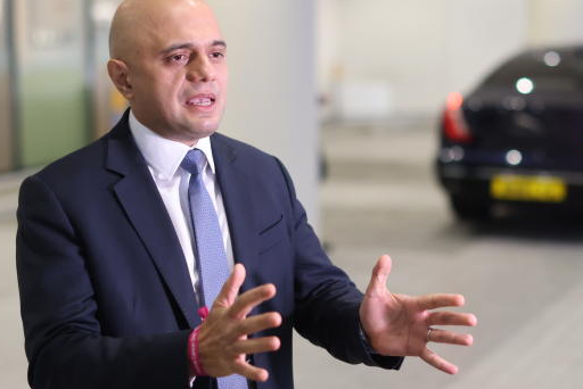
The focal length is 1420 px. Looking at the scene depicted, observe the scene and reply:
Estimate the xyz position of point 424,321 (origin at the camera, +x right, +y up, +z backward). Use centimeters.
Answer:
(26, -25, -281)

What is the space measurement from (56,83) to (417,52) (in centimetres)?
971

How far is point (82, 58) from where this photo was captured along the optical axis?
1739cm

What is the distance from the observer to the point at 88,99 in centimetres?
1752

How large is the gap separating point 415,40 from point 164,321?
22.6 metres

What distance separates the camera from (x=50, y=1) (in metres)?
16.7

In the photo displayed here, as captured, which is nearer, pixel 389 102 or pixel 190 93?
pixel 190 93

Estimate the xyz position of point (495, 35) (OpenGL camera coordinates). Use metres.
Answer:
(3.78, 2.94, -26.19)

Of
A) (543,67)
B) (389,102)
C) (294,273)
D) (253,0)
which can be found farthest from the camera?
(389,102)

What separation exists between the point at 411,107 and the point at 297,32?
15646 millimetres

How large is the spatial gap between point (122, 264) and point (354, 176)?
13.5 metres

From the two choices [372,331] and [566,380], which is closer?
[372,331]

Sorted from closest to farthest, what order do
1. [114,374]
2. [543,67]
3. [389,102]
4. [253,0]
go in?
1. [114,374]
2. [253,0]
3. [543,67]
4. [389,102]

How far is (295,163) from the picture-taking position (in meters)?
9.71

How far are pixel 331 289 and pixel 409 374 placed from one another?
4.31 m

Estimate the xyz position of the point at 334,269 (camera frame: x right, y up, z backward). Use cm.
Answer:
(9, -16, -314)

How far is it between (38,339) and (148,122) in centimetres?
49

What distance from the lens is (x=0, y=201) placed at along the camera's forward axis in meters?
13.4

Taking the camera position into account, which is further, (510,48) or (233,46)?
(510,48)

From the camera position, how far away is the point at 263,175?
304cm

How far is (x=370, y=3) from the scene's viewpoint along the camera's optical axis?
2496 centimetres

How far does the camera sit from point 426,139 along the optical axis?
70.6ft

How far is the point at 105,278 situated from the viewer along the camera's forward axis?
2.74 metres
